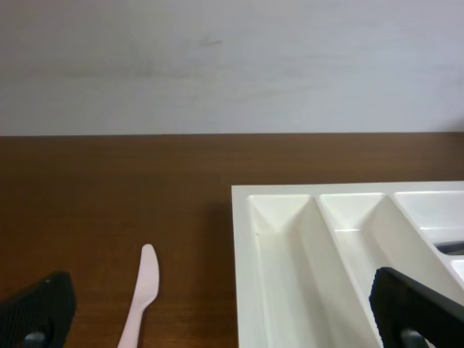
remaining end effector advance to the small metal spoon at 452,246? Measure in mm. Roughly 204 millimetres.
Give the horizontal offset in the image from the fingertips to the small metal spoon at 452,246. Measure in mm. 252 millimetres right to line up with the small metal spoon at 452,246.
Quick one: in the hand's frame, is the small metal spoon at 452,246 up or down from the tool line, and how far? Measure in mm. The up/down move of the end effector in its own frame that lines it up with the small metal spoon at 452,246 is 151 millimetres down.
